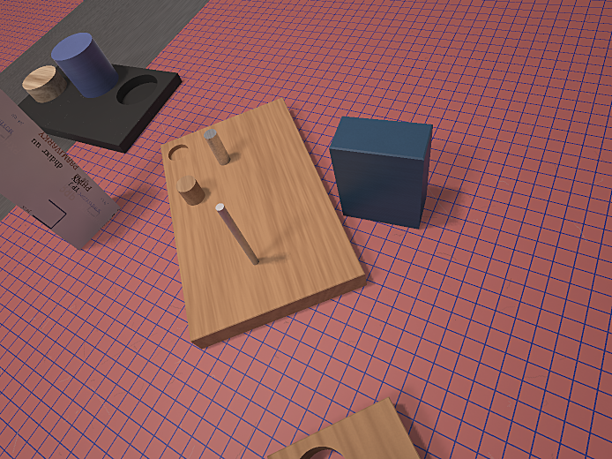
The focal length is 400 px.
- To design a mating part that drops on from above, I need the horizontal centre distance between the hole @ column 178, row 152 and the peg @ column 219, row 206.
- Roughly 12.9 cm
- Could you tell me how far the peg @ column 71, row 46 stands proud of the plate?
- Roughly 4.4 cm
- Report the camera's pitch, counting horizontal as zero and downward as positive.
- Roughly 57 deg
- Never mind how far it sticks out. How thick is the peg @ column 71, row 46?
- Roughly 4.2 cm
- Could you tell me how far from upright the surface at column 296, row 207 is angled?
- Roughly 90 deg
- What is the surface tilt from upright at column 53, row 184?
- Roughly 0 deg
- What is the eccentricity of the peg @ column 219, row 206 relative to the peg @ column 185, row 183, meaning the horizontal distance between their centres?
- Roughly 7.7 cm
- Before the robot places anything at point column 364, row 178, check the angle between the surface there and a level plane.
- Roughly 90 deg
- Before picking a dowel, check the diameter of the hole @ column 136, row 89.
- Roughly 4.4 cm
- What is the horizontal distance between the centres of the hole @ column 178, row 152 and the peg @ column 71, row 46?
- Roughly 16.4 cm
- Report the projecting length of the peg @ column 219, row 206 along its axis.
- Roughly 6.3 cm
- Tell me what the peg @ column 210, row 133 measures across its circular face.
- Roughly 1.0 cm
